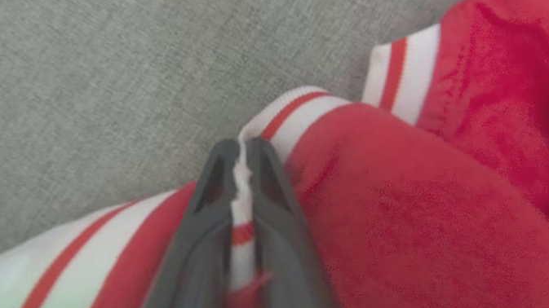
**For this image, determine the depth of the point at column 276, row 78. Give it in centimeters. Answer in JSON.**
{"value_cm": 12}

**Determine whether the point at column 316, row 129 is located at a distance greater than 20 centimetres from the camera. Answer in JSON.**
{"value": false}

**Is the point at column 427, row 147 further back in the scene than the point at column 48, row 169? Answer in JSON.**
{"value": false}

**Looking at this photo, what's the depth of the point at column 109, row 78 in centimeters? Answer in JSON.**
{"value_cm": 12}

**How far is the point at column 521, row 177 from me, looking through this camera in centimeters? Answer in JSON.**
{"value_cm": 10}

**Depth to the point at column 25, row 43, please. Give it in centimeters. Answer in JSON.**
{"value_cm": 13}

